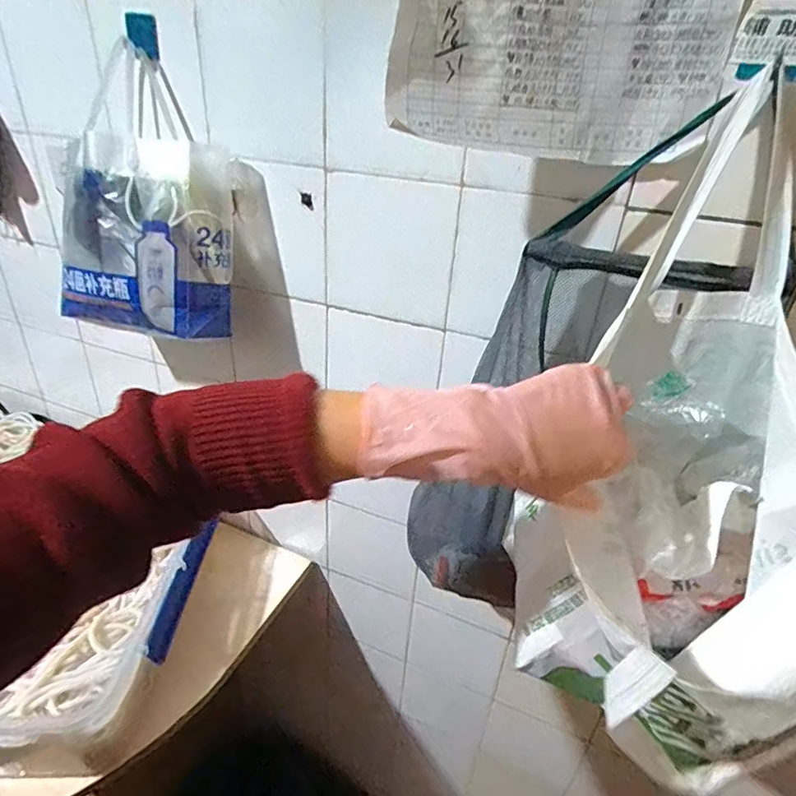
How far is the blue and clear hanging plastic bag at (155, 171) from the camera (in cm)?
58.5
